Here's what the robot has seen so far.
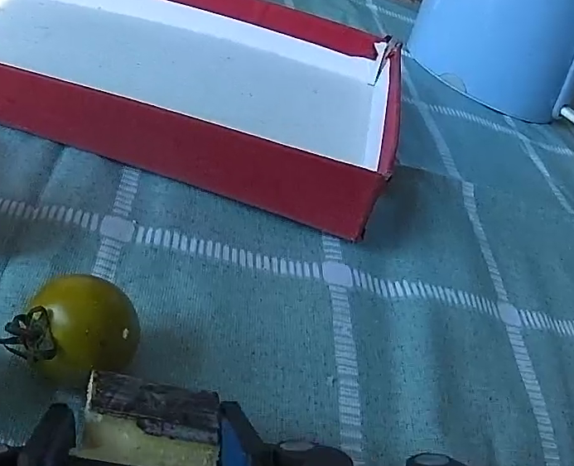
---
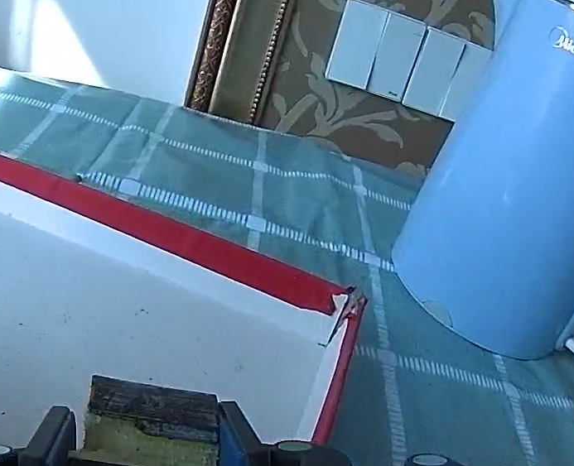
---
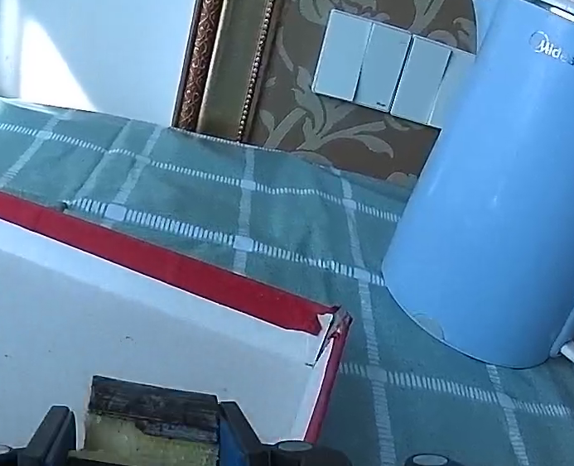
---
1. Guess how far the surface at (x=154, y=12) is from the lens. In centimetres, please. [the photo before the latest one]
67.4 cm
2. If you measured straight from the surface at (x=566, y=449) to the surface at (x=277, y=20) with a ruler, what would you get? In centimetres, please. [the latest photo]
46.8 cm
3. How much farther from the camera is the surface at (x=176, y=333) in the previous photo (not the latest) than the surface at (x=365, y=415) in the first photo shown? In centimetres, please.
10.0 cm
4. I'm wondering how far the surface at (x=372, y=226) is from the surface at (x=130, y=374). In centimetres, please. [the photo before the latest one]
27.0 cm
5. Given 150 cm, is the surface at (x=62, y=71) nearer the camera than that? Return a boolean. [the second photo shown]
true
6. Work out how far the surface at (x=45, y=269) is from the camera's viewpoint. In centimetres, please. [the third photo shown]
33.4 cm
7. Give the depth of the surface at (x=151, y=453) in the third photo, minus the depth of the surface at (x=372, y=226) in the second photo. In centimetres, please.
-36.8 cm
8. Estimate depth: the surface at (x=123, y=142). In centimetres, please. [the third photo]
52.8 cm
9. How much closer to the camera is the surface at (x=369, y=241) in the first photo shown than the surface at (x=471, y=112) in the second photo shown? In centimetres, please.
13.0 cm
